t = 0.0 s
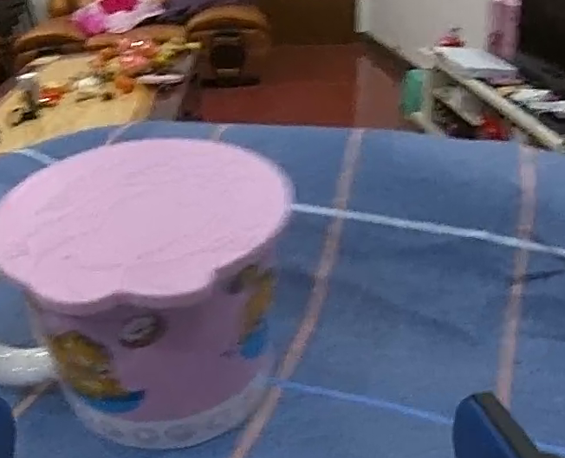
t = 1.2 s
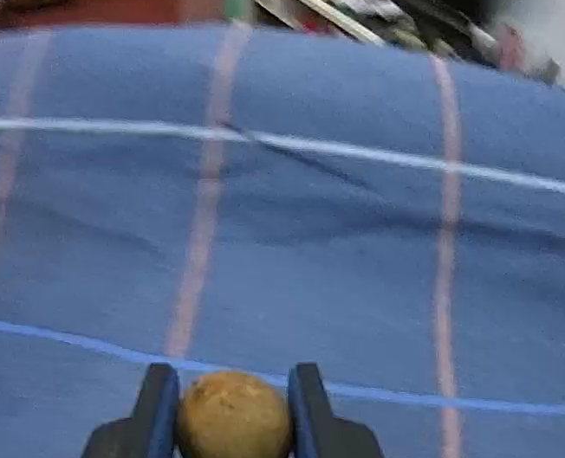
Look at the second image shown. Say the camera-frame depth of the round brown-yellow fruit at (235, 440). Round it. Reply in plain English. Somewhere near 0.10 m.
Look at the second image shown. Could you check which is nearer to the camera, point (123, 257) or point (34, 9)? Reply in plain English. Pretty sure it's point (123, 257).
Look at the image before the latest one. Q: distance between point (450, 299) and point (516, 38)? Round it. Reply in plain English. Straight line: 1.97 m.
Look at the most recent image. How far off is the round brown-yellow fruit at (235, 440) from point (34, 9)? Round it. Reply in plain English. They're about 3.21 m apart.
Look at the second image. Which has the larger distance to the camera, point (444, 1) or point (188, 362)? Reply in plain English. Point (444, 1) is the more distant one.
